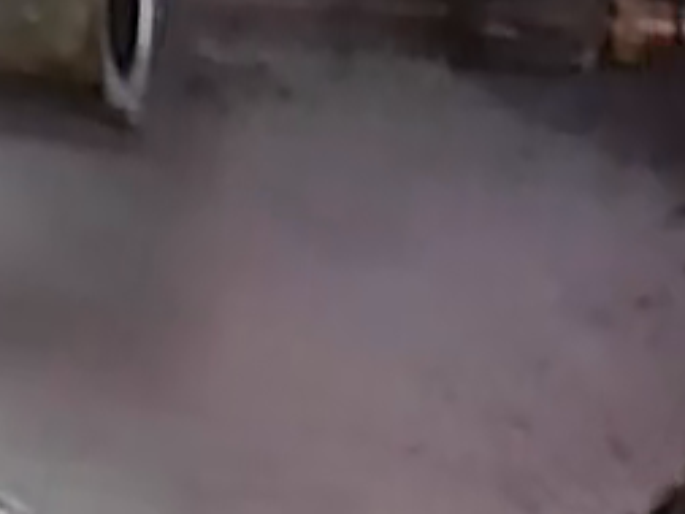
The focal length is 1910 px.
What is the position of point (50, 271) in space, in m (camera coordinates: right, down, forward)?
(-0.098, 0.005, 0.646)

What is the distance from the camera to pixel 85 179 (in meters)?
0.657

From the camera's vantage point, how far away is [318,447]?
1.995 ft

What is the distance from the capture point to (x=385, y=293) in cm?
62.1

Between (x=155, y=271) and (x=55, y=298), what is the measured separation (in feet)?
0.113

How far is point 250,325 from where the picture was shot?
24.76 inches

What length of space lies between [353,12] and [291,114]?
0.057 m

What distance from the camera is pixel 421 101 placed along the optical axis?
2.126ft

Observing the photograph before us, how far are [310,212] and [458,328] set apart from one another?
0.063m

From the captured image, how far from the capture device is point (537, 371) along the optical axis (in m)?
0.627

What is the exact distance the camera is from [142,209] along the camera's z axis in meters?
0.652

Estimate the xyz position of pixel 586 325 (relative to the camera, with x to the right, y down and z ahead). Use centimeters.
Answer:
(8.1, 2.3, 63.1)

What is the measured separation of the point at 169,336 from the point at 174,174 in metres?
0.059

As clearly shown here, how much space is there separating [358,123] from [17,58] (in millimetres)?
114

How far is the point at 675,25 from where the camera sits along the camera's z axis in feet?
2.109

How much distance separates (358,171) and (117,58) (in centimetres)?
9.3

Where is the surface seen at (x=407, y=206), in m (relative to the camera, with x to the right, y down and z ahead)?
(0.021, -0.016, 0.628)

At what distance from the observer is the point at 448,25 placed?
0.661 m
